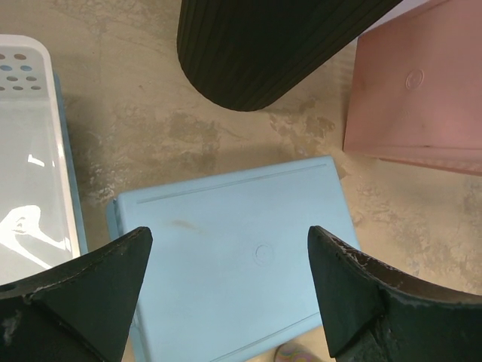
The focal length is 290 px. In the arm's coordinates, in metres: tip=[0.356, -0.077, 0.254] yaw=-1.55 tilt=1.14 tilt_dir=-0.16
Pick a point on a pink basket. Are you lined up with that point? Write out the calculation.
Pink basket: pixel (416, 111)
Where the gripper would land if it went straight down: (177, 248)
Gap right in the picture ~ 0.273 m
Gap up in the picture ~ 0.168 m
Picture right, in the arm's axes = (cos(yaw), sin(yaw)) = (cos(-1.55), sin(-1.55)) = (0.021, -1.000)
Picture up, in the arm's axes = (-sin(yaw), cos(yaw)) = (1.000, 0.021)
Move = gap right * picture right + gap up * picture up = 0.273 * (0.021, -1.000) + 0.168 * (1.000, 0.021) = (0.174, -0.269) m
Target = tip + move = (0.356, -0.077) + (0.174, -0.269) = (0.530, -0.346) m
Length of the move = sqrt(0.174**2 + (-0.269)**2) = 0.320 m
Lined up (within 0.02 m)? 0.320 >= 0.02, so no
